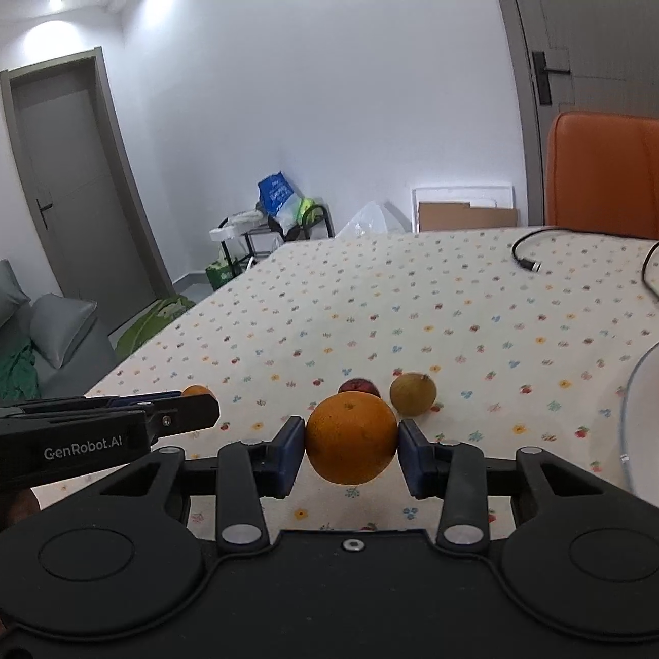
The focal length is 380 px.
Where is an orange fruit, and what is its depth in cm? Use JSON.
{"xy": [352, 431], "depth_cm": 12.0}
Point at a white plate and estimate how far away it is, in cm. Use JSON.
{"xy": [656, 456], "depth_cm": 13.2}
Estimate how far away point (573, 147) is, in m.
0.43
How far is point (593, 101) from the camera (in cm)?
106.0
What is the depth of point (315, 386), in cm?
26.7
